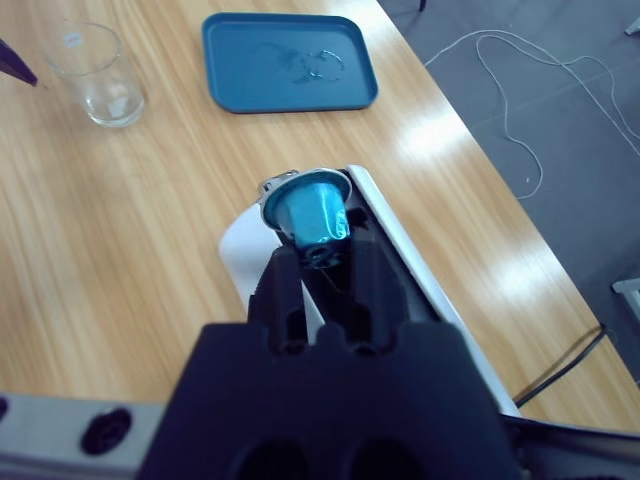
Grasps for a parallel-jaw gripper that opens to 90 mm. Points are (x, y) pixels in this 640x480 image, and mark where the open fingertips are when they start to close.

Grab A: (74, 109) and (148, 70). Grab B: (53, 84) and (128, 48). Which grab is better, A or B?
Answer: B

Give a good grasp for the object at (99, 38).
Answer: [[54, 81], [125, 47]]

